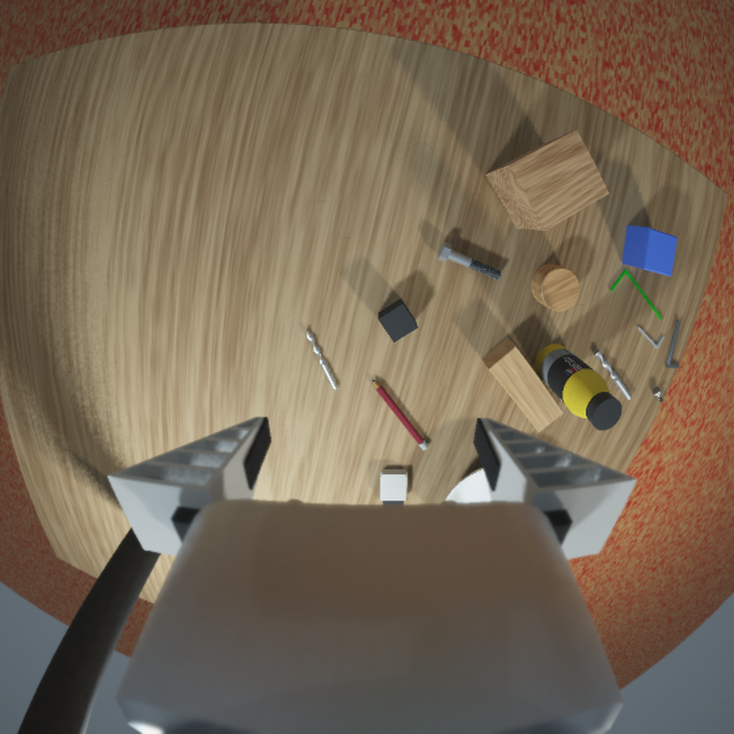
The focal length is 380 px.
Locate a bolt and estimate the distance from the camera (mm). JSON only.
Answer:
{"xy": [467, 261], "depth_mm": 327}

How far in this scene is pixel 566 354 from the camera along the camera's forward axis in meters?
0.335

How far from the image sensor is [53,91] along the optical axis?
259 millimetres

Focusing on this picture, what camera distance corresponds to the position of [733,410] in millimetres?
1366

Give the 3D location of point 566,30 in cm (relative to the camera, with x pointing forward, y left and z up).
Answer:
(83.1, -72.4, 121.8)

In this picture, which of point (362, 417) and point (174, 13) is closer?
point (362, 417)

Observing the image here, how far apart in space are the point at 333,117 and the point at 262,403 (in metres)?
0.303

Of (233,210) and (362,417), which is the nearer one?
(233,210)

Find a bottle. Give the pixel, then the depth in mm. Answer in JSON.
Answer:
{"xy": [578, 387], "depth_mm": 288}

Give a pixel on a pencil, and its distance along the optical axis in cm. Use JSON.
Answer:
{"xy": [400, 414], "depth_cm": 39.3}

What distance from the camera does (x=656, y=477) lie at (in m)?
1.522

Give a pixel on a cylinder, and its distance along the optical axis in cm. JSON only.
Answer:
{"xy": [555, 287], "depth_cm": 31.6}

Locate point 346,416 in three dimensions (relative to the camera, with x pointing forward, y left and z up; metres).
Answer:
(0.405, 0.022, -0.053)

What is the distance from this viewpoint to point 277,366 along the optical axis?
38.6cm

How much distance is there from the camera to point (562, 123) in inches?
11.03

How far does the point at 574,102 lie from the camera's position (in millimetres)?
270

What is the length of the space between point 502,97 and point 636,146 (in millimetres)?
159

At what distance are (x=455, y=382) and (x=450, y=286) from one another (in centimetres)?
10.1

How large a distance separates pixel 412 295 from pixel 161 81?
355 millimetres

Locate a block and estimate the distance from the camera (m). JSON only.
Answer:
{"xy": [522, 384], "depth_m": 0.353}

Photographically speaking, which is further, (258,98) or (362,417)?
(362,417)

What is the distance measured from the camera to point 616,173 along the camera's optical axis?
29.3 cm
